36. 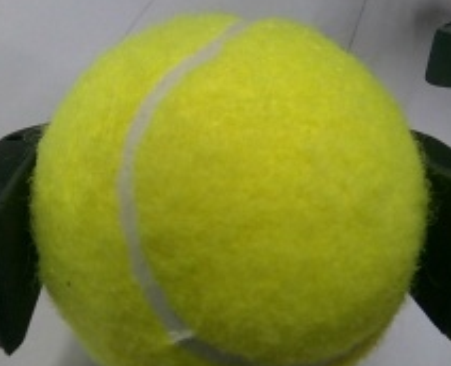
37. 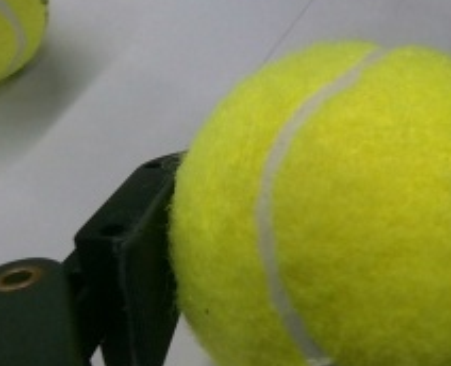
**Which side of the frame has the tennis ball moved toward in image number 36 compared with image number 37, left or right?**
left

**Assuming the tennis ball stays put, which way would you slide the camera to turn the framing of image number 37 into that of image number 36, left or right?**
right

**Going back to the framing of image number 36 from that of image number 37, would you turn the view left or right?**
right

